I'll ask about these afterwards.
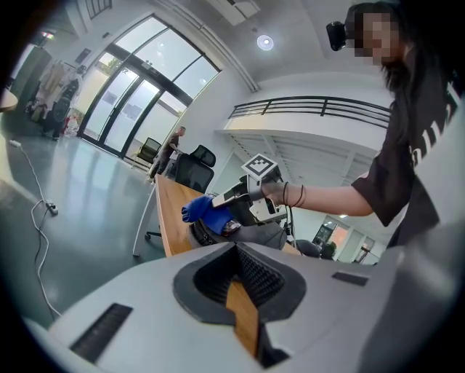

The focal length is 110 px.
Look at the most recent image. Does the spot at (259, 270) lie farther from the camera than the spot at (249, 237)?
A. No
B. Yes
A. No
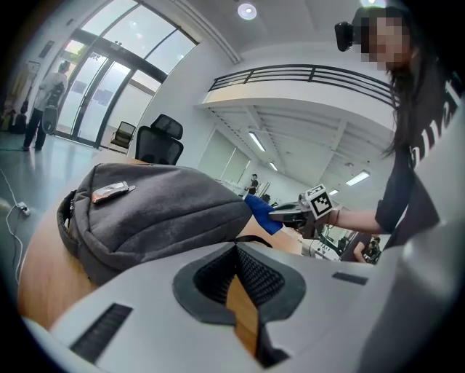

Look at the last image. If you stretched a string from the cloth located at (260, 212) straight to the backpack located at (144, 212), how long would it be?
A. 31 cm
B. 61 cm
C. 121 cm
A. 31 cm
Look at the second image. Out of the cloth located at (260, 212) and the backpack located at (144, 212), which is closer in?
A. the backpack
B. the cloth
A. the backpack
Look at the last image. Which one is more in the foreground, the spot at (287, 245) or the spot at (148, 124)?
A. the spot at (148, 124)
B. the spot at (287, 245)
B. the spot at (287, 245)
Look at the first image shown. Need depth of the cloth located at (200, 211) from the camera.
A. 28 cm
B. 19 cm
A. 28 cm
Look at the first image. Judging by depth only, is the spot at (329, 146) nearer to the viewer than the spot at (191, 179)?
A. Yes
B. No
B. No
